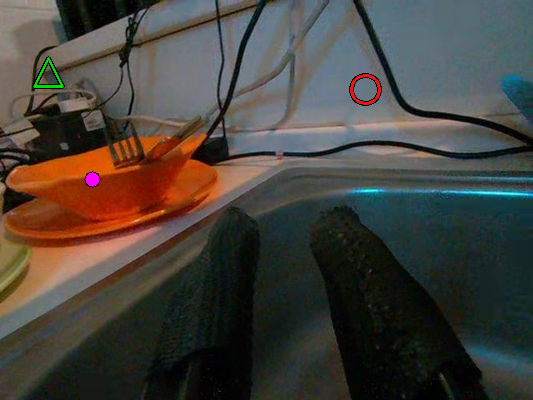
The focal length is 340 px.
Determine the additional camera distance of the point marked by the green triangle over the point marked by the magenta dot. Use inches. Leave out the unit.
17.8
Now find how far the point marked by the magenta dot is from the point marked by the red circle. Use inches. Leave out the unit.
11.8
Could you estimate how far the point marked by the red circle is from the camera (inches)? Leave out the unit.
15.0
